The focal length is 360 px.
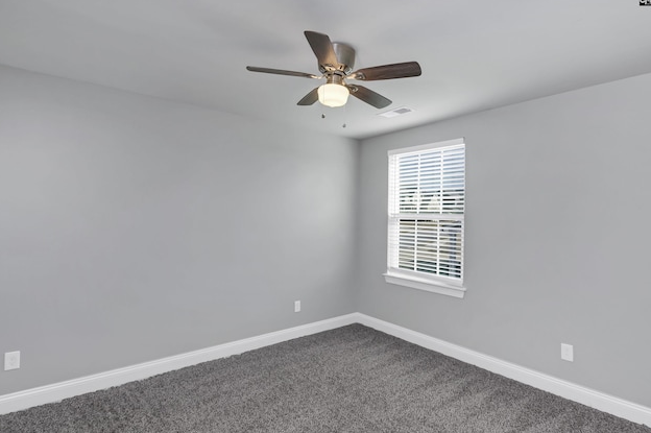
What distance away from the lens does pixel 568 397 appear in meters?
2.76

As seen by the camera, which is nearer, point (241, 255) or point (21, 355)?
point (21, 355)

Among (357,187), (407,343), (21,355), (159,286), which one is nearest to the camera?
(21,355)

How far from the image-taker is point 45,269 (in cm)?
265

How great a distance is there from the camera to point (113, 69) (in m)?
2.54

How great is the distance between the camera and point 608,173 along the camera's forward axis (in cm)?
262

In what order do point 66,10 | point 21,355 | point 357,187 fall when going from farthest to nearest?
point 357,187 > point 21,355 > point 66,10

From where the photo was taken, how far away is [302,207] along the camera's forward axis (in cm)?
414

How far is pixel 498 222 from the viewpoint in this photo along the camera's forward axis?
129 inches

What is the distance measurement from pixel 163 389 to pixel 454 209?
3113 mm

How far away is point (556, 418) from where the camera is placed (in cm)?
248

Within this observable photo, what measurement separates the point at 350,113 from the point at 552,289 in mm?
2343

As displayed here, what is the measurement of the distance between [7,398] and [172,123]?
7.82 feet

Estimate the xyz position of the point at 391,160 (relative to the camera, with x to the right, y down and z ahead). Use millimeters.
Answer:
(801, -681, 4296)

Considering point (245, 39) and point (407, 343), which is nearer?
point (245, 39)

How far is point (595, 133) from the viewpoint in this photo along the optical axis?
2.68m

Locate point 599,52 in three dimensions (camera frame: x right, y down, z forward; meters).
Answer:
(1.66, -0.99, 2.15)

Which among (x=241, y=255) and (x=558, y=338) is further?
(x=241, y=255)

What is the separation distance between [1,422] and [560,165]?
4447mm

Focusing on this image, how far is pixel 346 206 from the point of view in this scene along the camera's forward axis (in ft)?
15.1

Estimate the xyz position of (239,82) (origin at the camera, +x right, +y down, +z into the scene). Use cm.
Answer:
(-66, -103, 274)

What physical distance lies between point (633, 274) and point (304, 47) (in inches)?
108

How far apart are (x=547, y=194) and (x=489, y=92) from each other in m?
0.97
